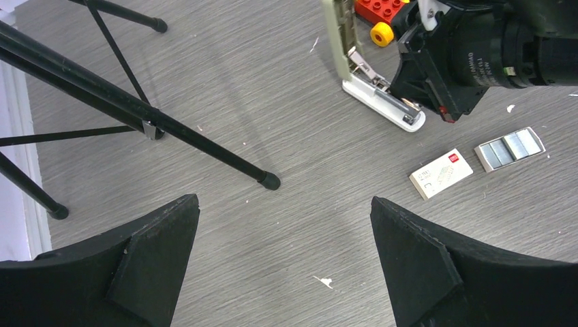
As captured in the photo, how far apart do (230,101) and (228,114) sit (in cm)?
1.8

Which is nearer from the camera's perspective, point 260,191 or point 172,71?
point 260,191

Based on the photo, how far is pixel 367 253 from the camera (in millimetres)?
316

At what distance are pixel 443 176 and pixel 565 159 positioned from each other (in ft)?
0.422

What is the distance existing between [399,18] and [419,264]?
0.613ft

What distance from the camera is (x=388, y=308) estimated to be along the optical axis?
0.986 feet

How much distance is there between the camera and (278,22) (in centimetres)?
40.5

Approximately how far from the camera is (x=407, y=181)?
32.7 centimetres

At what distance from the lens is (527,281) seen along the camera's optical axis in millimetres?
52

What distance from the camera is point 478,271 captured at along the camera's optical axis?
6.5 cm

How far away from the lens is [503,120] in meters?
0.323

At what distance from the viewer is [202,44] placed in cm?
41.9

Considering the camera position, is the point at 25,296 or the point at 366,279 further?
the point at 366,279

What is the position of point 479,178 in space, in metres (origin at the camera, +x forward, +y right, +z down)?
(0.314, 0.205, 0.016)

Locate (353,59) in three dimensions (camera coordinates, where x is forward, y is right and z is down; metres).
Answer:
(0.322, 0.071, -0.115)

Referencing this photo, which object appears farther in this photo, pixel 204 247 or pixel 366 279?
pixel 204 247

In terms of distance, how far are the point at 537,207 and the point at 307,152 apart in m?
0.246

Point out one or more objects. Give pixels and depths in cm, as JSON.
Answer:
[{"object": "red label", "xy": [454, 158], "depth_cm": 30.8}, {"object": "staples", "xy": [511, 147], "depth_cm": 30.3}]
